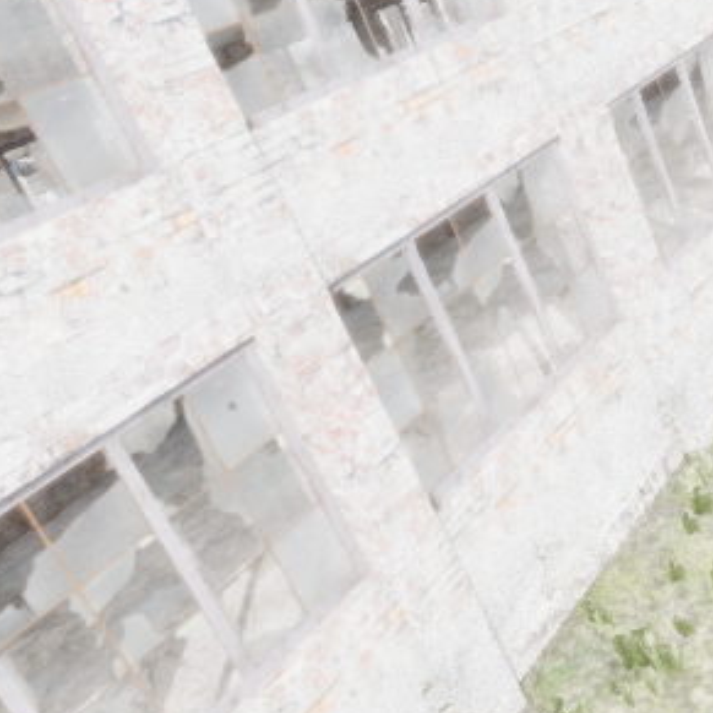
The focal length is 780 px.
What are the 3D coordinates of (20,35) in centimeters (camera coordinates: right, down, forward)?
(-427, -406, 997)

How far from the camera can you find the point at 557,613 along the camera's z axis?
25.1 ft

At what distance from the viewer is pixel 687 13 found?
10339mm

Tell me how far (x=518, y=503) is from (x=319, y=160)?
3.66m

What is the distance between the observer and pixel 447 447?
9.65m

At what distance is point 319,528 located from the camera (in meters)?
9.16

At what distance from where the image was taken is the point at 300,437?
238 inches

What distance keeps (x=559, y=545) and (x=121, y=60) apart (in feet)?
19.1

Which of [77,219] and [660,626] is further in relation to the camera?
[660,626]

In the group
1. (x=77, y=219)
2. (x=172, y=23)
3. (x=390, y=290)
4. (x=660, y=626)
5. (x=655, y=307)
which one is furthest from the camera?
(x=390, y=290)

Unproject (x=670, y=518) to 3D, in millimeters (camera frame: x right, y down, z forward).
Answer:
(3366, 1752, 8470)

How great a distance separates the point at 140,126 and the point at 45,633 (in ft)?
23.8

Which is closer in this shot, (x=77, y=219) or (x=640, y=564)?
(x=77, y=219)

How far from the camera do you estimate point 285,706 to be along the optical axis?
5605 mm

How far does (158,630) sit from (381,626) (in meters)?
3.48

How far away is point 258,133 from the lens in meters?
5.90

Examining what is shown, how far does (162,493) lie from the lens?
12.9 metres

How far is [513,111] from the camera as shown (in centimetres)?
787

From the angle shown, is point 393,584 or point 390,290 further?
point 390,290

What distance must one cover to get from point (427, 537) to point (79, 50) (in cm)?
442

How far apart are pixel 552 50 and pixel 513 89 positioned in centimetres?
62

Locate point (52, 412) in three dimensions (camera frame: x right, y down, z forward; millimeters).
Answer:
(-1860, 350, 4743)

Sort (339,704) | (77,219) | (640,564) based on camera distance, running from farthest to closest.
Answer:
(640,564)
(339,704)
(77,219)
